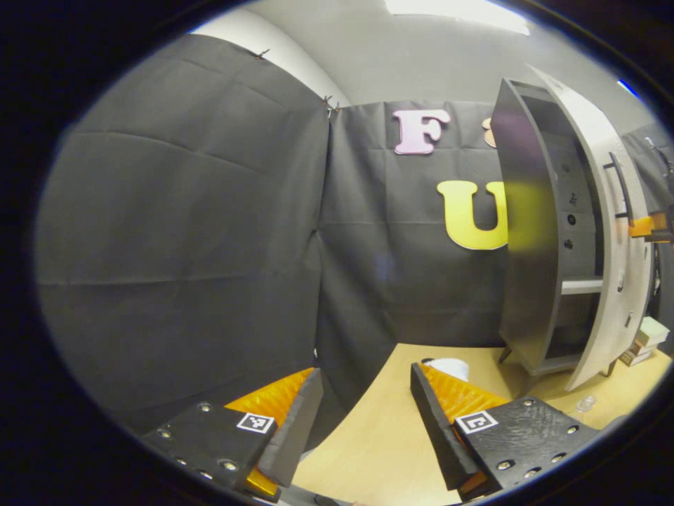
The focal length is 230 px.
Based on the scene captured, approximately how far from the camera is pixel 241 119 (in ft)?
2.106

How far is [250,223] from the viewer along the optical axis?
2.363 ft

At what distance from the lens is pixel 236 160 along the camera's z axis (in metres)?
0.660

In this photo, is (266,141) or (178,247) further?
(266,141)

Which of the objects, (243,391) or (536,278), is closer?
(536,278)

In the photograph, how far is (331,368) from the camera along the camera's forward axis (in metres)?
1.026

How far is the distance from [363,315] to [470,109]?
135.8cm

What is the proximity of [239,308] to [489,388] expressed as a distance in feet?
2.672

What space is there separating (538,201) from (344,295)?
83.8 cm

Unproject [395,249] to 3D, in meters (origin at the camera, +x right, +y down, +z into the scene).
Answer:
(0.240, -0.018, 0.898)

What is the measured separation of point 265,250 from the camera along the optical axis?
768 mm

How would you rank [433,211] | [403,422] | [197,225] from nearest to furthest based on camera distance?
1. [403,422]
2. [197,225]
3. [433,211]

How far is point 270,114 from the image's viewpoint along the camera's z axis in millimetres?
757

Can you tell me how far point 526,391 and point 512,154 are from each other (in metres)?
0.755

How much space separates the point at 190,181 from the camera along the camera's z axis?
1.735 feet

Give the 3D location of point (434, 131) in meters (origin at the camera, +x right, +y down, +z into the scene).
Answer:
(0.458, -0.693, 0.883)

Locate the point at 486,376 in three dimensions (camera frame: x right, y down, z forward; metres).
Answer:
(0.450, 0.443, 0.484)

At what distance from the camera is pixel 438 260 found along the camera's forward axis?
0.816 meters

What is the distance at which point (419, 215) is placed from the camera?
34.21 inches

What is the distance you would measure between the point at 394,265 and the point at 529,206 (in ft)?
1.929

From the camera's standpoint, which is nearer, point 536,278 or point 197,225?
point 536,278

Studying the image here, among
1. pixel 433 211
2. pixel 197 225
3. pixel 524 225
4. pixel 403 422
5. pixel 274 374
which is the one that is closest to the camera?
pixel 403 422

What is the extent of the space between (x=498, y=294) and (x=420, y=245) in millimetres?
402
